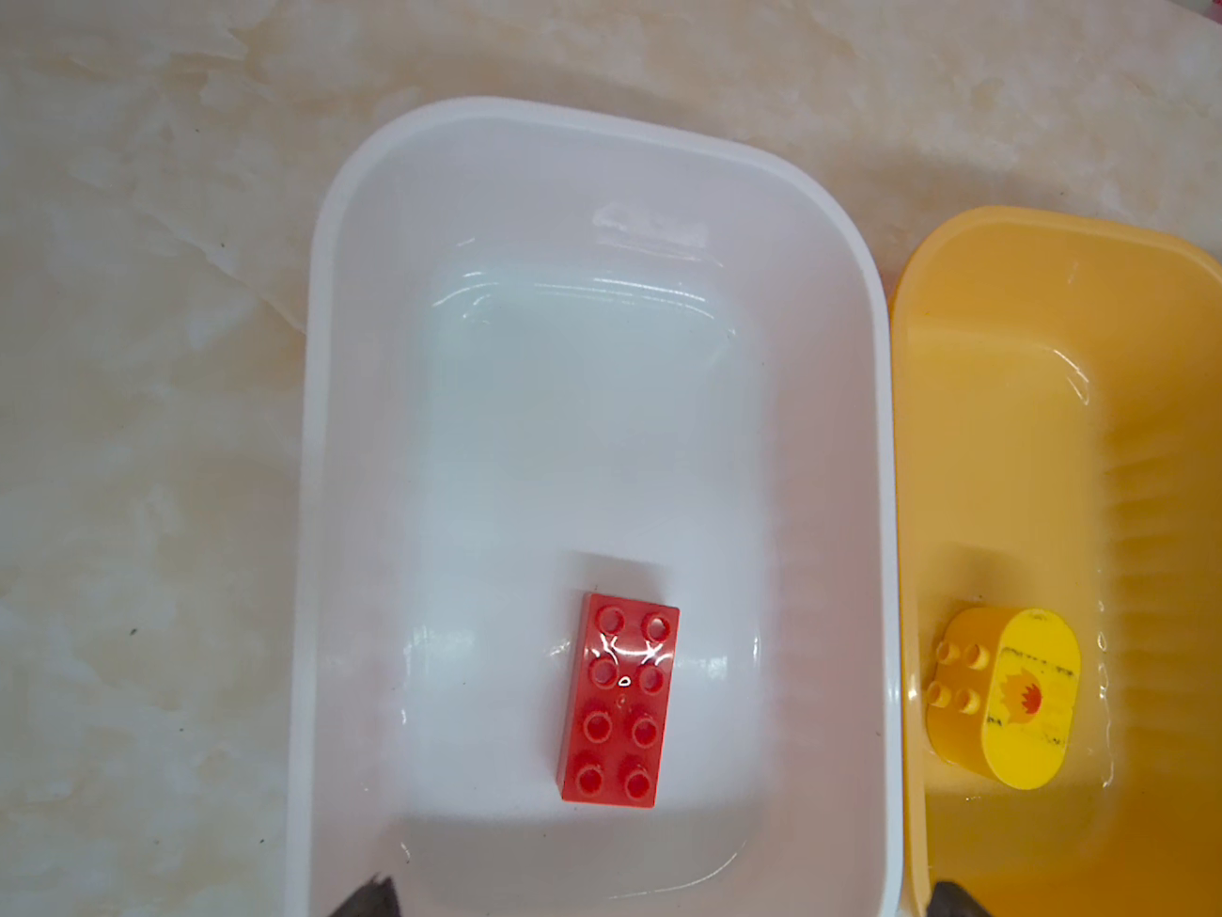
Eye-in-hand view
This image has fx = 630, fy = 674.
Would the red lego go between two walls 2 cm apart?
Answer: No.
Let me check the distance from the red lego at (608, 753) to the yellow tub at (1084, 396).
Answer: 26.1 cm.
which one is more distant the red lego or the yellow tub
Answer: The yellow tub.
